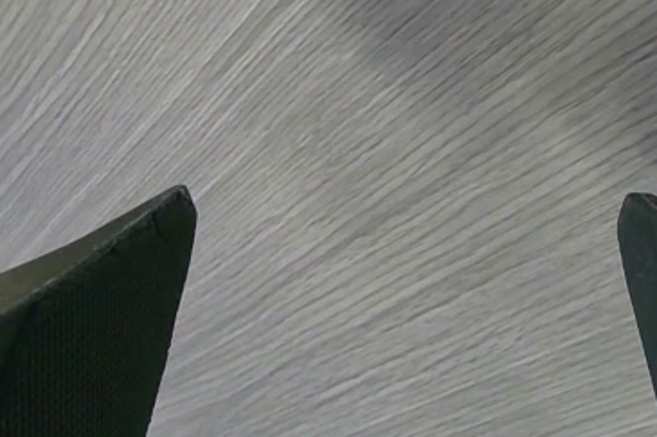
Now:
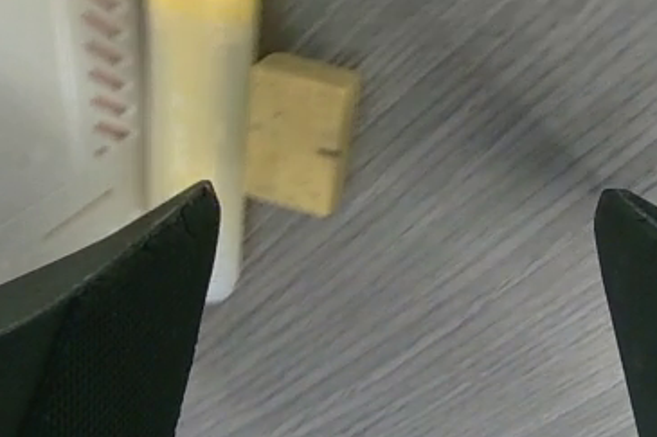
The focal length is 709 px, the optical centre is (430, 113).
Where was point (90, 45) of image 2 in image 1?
out of view
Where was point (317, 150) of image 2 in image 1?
out of view
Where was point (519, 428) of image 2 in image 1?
[152, 113]
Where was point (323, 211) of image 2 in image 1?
out of view
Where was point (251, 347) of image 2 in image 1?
out of view
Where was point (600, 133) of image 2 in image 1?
out of view
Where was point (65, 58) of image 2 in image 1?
out of view
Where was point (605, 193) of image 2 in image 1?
on the gripper
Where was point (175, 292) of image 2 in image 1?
on the gripper
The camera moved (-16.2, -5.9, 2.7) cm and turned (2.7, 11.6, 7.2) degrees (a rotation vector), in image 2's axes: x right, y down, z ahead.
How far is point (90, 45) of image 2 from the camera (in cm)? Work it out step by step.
In image 1: out of view, so can't triangulate
Estimated depth ~ 15.2 cm
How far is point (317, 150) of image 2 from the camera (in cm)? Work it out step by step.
In image 1: out of view, so can't triangulate
Estimated depth ~ 15.6 cm
